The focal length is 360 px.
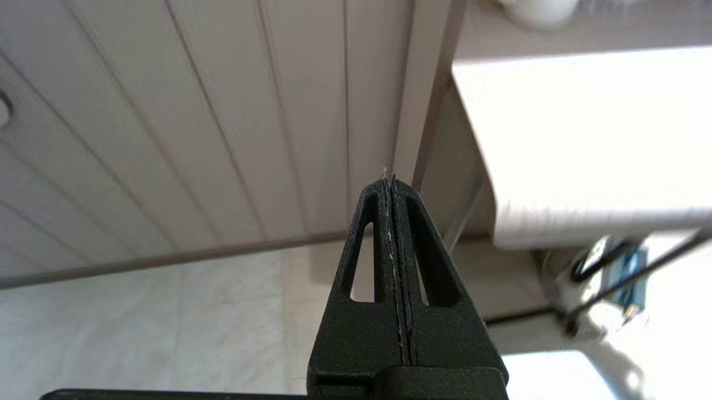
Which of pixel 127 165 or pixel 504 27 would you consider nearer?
pixel 504 27

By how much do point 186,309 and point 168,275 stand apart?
13.2 centimetres

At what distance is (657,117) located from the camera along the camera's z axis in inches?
13.93

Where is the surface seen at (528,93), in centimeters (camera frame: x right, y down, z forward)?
(17.8, -11.8, 37.0)

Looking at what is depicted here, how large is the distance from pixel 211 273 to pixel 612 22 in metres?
1.08

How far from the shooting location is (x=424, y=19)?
19.00 inches

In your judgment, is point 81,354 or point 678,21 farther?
point 81,354

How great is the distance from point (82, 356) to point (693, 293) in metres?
1.72

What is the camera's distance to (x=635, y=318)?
1.01 meters

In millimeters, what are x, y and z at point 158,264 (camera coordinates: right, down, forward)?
(-611, 176, 1117)

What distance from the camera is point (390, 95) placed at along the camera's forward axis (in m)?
0.69

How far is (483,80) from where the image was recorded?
39.0 cm

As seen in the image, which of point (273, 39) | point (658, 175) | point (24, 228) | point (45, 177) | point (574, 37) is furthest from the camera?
point (24, 228)

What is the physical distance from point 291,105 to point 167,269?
72.6 centimetres

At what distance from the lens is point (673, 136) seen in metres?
0.34

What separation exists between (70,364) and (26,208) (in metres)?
0.43

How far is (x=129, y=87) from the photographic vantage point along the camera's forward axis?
0.61 meters

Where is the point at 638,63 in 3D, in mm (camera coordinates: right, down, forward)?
(315, -161, 395)

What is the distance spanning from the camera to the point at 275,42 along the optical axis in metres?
0.57

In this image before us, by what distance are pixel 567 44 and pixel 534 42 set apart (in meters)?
0.04

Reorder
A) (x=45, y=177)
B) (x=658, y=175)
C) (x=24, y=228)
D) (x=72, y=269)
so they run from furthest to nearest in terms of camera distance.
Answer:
1. (x=72, y=269)
2. (x=24, y=228)
3. (x=45, y=177)
4. (x=658, y=175)

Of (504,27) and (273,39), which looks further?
(273,39)

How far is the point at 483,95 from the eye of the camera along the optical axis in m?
0.38
